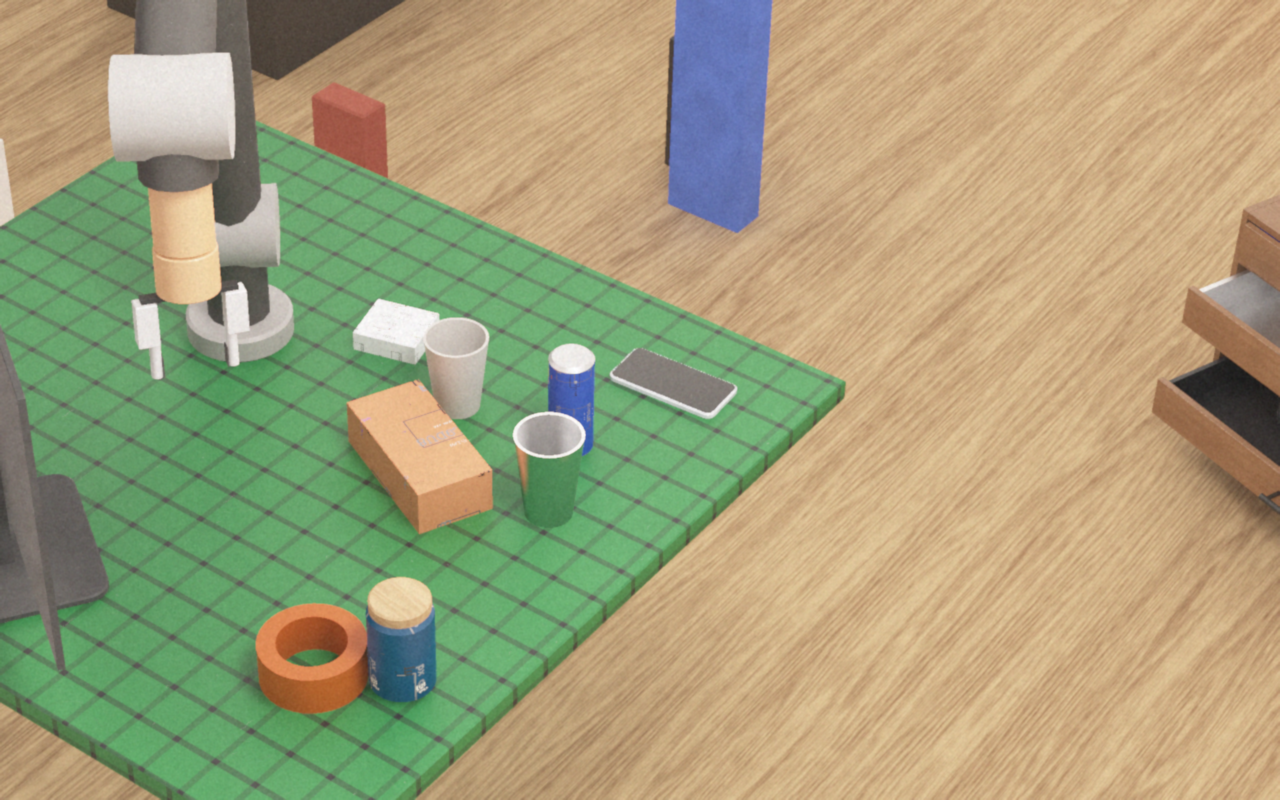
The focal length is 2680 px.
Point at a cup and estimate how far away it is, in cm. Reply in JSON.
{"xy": [456, 364], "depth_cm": 311.0}
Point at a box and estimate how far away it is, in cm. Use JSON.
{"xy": [394, 331], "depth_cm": 326.1}
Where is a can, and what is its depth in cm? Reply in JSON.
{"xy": [573, 387], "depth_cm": 305.1}
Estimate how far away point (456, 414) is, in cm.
316.8
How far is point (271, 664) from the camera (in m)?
2.775
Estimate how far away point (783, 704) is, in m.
4.033
